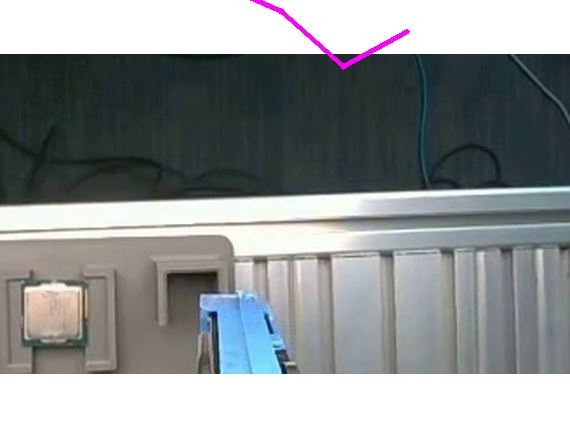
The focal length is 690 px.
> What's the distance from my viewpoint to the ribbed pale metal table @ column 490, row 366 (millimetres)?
431 millimeters
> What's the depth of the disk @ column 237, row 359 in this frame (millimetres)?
170 millimeters
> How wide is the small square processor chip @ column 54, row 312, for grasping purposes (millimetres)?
35 millimeters
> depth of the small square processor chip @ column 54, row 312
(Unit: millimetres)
389 millimeters
